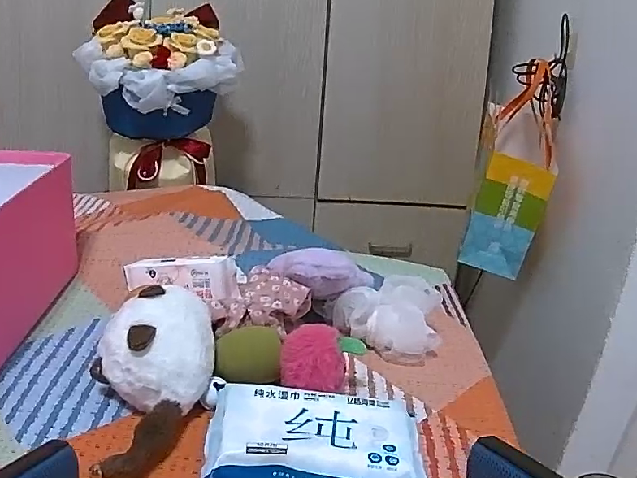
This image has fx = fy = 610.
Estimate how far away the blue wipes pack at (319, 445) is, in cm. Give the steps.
Real span ≈ 12.1 cm
Edges: (207, 433), (421, 456)
Apparent span = sqrt((421 - 207)^2 + (456 - 433)^2) = 215 px
Distance = focal length * real span / apparent span = 610 * 12.1 / 215 = 34.3 cm
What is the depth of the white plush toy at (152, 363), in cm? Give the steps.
Real span ≈ 11.3 cm
Edges: (150, 471), (154, 285)
Apparent span = sqrt((154 - 150)^2 + (471 - 285)^2) = 186 px
Distance = focal length * real span / apparent span = 610 * 11.3 / 186 = 37.1 cm
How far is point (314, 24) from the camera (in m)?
1.115
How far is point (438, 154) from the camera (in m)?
1.250
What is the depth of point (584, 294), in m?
0.775
